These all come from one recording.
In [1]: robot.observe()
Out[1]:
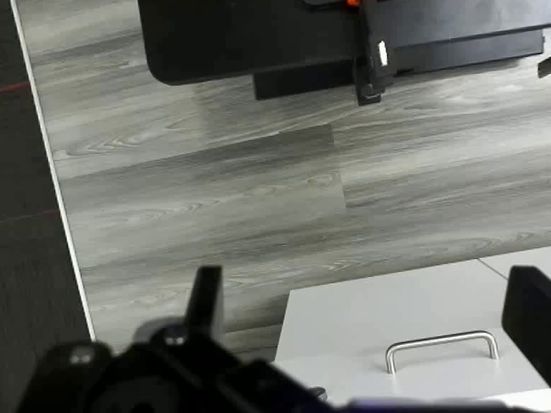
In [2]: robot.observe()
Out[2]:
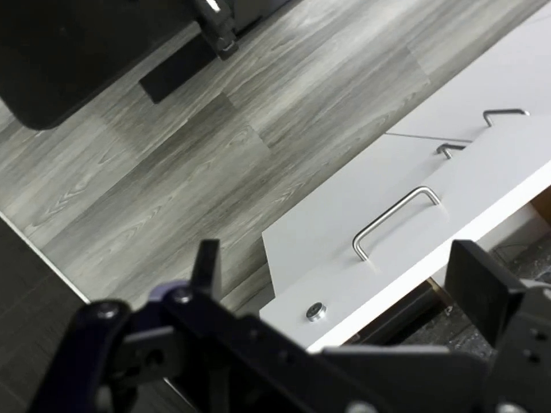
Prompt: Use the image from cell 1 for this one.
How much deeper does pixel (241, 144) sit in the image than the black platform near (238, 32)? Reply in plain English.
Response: Estimated 77.5 centimetres.

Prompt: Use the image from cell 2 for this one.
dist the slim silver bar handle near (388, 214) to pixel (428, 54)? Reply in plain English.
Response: Somewhere around 82.9 centimetres.

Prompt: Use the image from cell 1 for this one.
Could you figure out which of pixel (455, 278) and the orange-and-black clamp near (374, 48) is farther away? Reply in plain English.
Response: pixel (455, 278)

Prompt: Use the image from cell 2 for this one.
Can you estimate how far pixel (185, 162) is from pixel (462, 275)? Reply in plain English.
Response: About 104.8 centimetres, straight-line.

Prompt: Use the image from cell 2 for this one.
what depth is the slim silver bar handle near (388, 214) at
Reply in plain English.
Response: The depth is 48.7 centimetres.

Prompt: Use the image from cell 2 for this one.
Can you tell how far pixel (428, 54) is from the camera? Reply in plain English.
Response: Depth: 114.9 centimetres.

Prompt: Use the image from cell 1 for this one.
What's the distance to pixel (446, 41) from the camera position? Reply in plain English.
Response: I'd say 44.6 centimetres.

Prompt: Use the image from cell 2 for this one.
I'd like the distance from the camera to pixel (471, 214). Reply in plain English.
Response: Somewhere near 42.2 centimetres.

